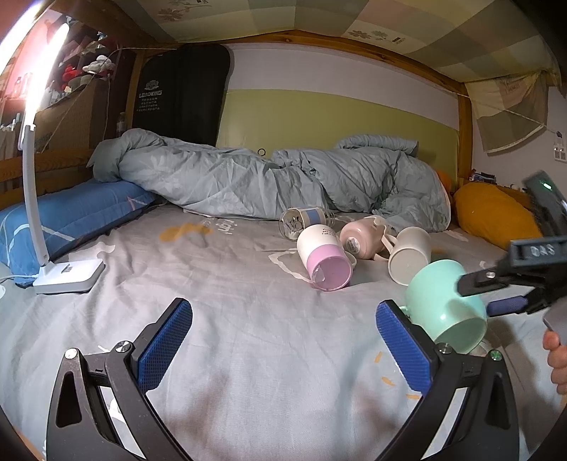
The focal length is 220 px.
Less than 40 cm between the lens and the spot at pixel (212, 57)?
No
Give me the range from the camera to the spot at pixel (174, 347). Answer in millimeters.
The spot at pixel (174, 347) sits about 81 mm away.
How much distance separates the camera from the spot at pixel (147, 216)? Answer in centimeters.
About 58.1 cm.
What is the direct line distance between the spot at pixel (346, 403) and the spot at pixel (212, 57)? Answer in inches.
Best guess: 49.4 in.
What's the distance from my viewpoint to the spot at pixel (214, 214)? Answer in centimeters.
Its depth is about 59.6 cm.
